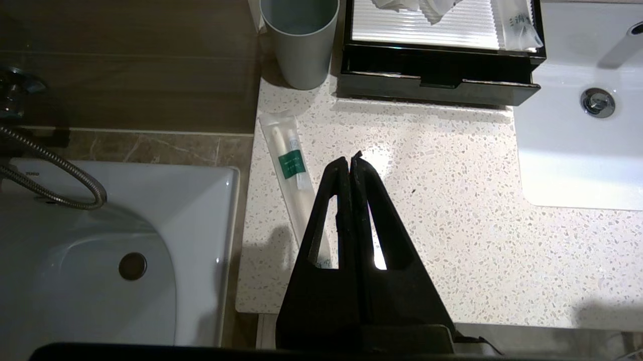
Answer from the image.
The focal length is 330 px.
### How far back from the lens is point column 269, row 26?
11.6 in

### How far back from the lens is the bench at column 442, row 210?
14.5 in

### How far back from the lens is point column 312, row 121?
15.6 in

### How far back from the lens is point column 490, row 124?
15.5 in

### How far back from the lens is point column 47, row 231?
34.1 in

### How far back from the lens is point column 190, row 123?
24.5 in

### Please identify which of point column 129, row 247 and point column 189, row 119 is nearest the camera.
Point column 189, row 119

